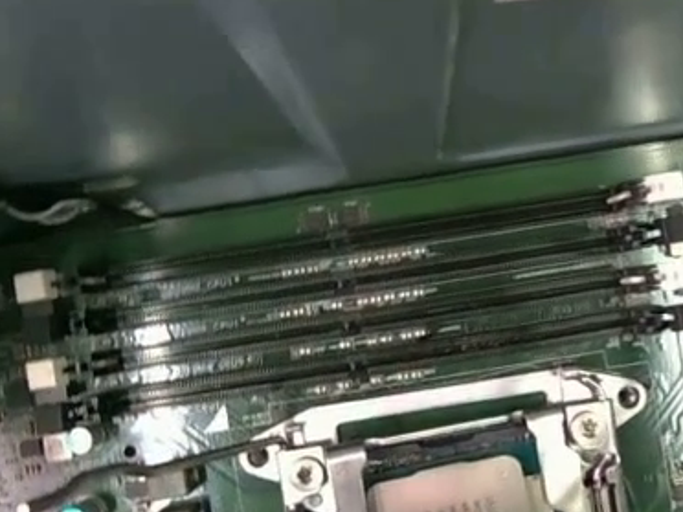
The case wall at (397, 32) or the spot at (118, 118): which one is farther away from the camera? The spot at (118, 118)
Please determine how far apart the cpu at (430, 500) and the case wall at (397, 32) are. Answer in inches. 4.7 inches
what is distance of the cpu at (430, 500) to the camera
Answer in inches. 6.8 inches
